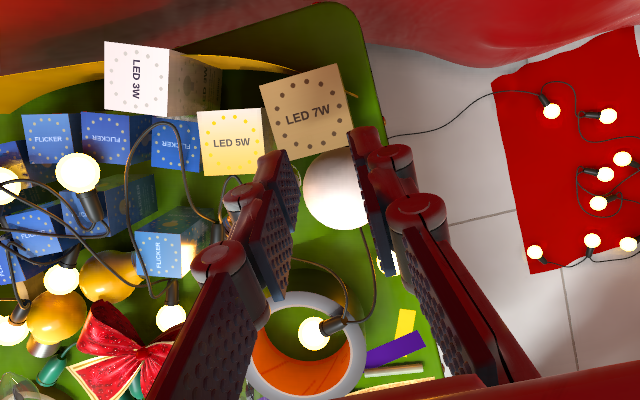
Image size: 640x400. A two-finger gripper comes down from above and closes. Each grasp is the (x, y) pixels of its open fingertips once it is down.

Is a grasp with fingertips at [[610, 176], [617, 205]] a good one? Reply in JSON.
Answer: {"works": false, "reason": "slips"}

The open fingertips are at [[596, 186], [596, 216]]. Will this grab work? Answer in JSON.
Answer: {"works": true}

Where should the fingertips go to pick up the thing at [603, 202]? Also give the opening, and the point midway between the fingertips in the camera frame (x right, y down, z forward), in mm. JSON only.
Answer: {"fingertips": [[593, 190], [608, 207]], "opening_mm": 43, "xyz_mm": [495, -1, 731]}

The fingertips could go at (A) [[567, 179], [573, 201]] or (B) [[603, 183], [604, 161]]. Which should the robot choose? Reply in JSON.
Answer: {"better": "B", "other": "misses"}

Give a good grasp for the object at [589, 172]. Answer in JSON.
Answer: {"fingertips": [[594, 161], [600, 184]]}

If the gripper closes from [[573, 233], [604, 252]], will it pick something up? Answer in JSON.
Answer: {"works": true}

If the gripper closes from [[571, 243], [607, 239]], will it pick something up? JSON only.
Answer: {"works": true}

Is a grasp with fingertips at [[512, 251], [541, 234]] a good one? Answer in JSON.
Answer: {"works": false, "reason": "slips"}

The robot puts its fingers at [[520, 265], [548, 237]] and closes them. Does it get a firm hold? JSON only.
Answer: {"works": true}

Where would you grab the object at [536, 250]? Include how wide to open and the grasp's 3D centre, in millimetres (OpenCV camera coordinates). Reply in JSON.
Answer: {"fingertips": [[522, 265], [550, 246]], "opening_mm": 59, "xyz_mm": [398, 103, 763]}

